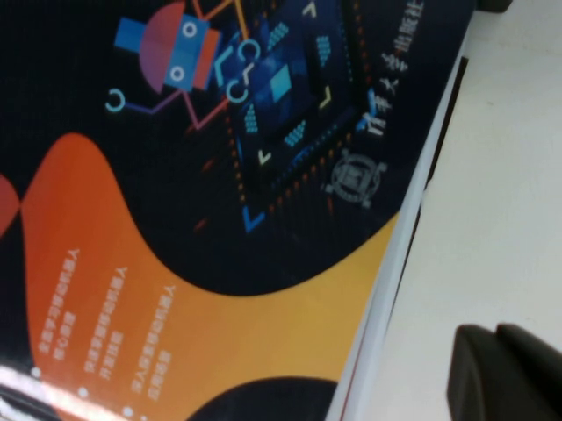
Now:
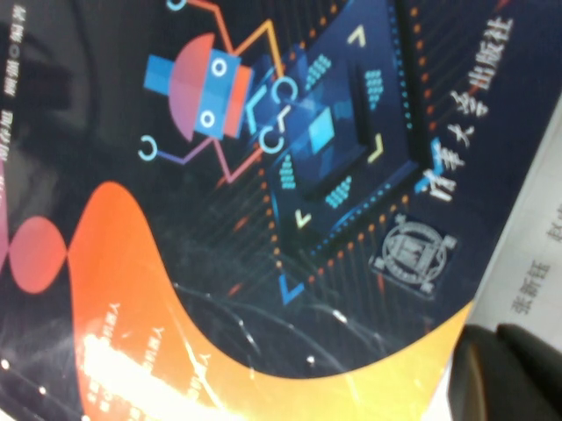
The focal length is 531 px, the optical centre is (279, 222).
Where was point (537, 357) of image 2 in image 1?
on the gripper
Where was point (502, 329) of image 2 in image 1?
on the gripper
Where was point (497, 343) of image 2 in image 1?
on the gripper
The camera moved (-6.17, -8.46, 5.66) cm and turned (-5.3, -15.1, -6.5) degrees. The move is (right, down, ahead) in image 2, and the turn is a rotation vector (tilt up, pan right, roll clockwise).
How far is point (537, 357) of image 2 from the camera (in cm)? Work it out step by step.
Match in image 1: it moves with the camera, so can't triangulate
Depth by eye ≈ 9.8 cm
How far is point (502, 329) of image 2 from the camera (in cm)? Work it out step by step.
Match in image 1: it moves with the camera, so can't triangulate
Depth by eye ≈ 11.1 cm
